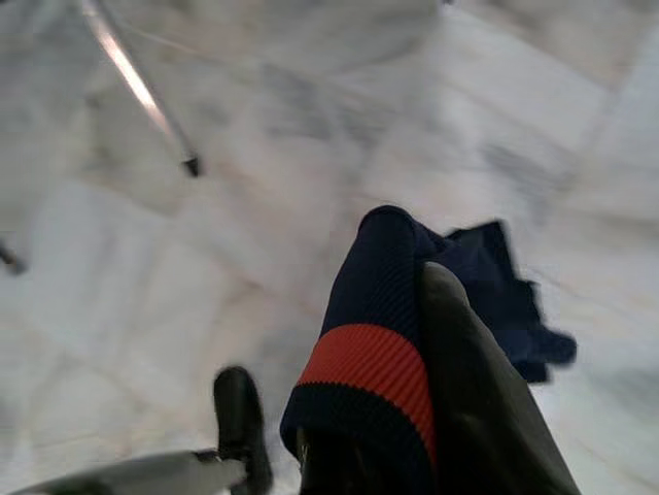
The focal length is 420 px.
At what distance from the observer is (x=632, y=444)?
1.723 ft

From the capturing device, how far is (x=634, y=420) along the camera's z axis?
20.86 inches

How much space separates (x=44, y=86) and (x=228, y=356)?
692 mm

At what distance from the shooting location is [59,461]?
66.8 centimetres

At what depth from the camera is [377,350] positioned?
0.200 ft

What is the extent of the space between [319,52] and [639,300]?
65.3cm

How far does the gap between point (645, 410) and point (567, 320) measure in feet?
0.455

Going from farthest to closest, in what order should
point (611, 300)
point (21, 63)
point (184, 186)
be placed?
1. point (21, 63)
2. point (184, 186)
3. point (611, 300)

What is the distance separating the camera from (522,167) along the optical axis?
61.8 centimetres

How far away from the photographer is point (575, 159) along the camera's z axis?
60.7cm

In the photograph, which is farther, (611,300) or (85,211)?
(85,211)

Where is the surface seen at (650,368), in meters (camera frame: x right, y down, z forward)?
(0.419, 0.166, 0.539)

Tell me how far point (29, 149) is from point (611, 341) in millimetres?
1075

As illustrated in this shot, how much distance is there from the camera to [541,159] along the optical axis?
615 mm

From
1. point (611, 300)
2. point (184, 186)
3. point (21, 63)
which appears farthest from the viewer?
point (21, 63)

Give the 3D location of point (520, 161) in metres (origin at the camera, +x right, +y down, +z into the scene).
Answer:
(0.286, -0.120, 0.620)

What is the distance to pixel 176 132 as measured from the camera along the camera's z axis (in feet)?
2.280

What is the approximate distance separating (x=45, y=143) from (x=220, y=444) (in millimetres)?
698

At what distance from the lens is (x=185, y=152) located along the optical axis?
70.6cm

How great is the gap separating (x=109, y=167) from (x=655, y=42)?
3.082ft

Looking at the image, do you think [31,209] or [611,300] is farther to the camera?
[31,209]

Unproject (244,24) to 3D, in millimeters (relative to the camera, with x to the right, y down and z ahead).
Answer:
(-167, -425, 807)

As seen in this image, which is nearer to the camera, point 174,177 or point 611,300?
point 611,300
